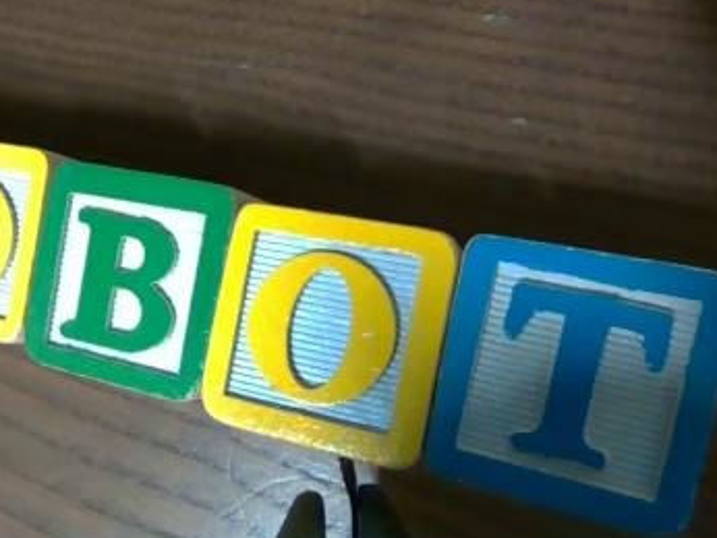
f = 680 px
From the image, the width of the block at (589, 330) is estimated at 3.0 centimeters.
The z-distance from the camera to the block at (589, 330) is 7.8 centimeters.
